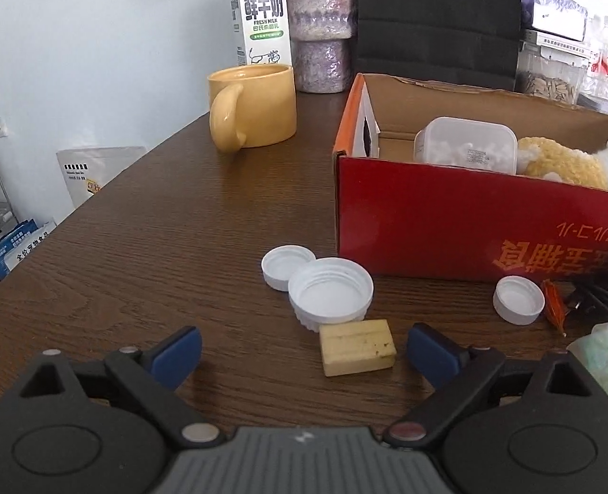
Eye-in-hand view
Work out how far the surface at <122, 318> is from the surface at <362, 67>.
49.3 centimetres.
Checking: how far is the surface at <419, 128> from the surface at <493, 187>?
23.0 centimetres.
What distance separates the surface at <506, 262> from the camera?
16.8 centimetres.
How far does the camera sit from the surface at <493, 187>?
14.2 centimetres.
